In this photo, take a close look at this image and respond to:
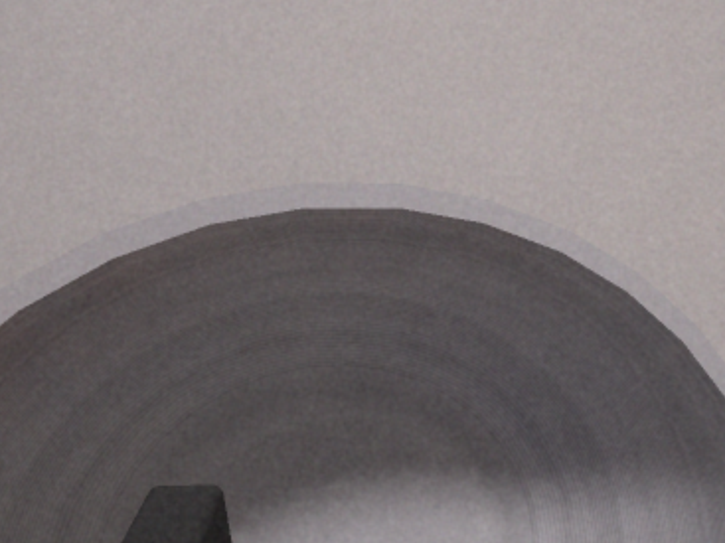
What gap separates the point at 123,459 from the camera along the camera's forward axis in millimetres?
143

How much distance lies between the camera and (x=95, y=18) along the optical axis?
142 millimetres

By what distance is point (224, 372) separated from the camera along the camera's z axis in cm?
14.3

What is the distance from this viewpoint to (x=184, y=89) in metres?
0.14

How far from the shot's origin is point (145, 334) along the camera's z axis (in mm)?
131

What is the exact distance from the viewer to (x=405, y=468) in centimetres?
15.1

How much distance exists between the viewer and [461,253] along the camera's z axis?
0.409ft

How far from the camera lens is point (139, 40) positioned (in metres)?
0.14
